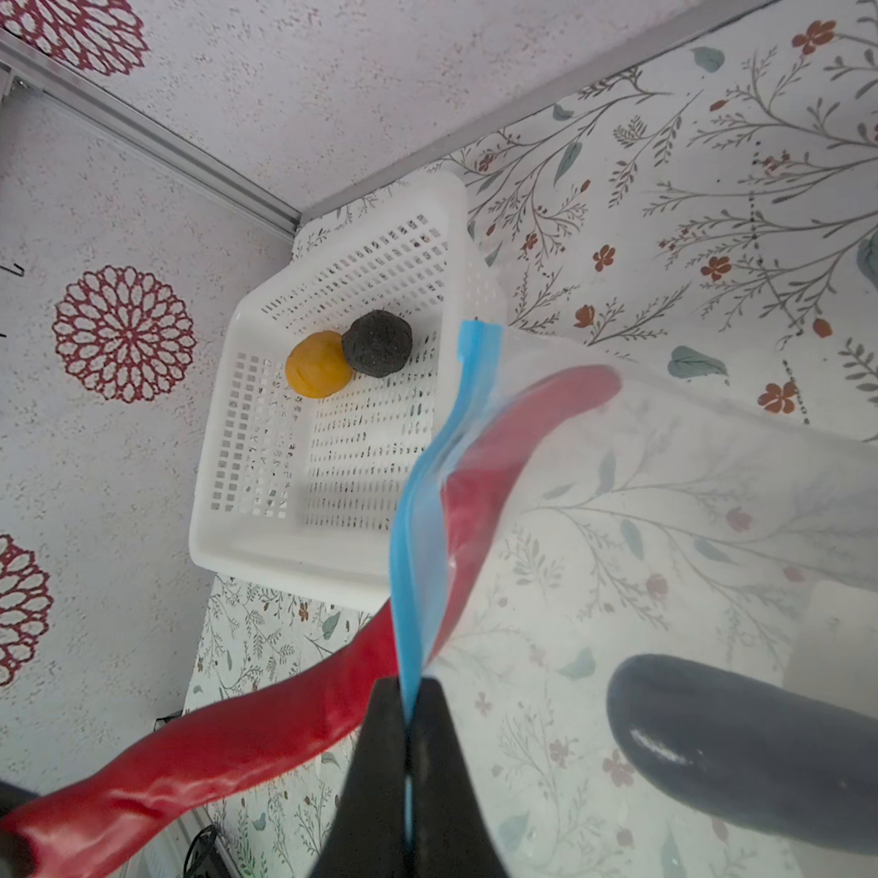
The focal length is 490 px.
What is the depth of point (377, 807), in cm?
6.4
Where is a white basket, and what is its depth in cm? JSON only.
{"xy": [304, 464], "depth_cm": 56.1}
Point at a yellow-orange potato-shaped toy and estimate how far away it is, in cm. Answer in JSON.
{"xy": [319, 373], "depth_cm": 49.2}
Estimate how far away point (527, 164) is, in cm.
41.1
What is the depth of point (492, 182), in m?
0.44
